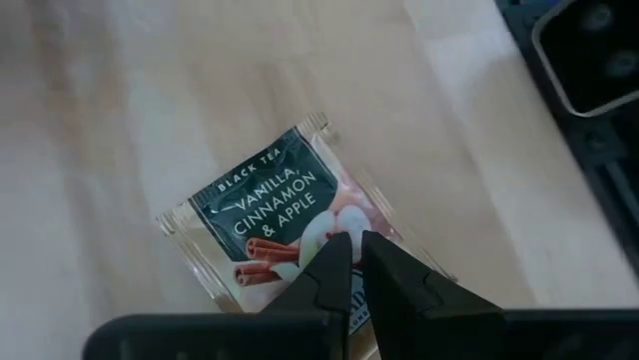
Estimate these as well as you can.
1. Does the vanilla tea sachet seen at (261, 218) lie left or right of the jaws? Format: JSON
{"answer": "left"}
